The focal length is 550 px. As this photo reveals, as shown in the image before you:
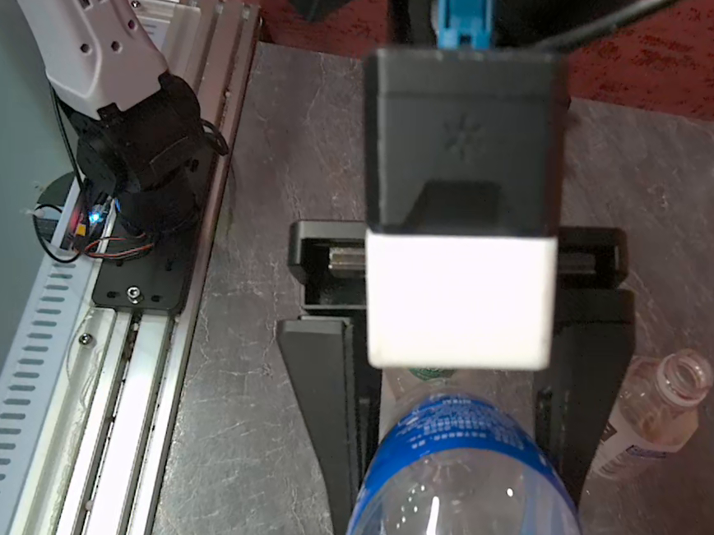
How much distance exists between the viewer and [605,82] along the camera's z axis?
0.770 m

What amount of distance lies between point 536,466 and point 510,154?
0.073 m

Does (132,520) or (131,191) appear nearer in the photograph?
(132,520)

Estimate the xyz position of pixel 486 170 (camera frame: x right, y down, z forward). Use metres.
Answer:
(0.019, -0.013, 0.079)

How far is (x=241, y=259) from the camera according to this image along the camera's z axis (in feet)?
1.872

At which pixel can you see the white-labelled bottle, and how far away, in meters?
(654, 410), 0.300 meters

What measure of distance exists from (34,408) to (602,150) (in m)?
0.639

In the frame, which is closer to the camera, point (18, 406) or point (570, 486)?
point (570, 486)

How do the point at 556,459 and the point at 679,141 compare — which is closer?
the point at 556,459

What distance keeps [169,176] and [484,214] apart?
1.516 ft

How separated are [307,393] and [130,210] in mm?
421

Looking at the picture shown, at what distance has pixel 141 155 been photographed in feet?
1.519

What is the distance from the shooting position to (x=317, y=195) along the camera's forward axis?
0.616m

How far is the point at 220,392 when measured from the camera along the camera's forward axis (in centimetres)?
49.8

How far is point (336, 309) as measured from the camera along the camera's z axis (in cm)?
16.3

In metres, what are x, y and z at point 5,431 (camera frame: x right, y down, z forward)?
(-0.260, 0.122, 0.478)

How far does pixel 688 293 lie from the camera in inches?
22.26

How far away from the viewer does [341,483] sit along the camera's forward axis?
0.155 m
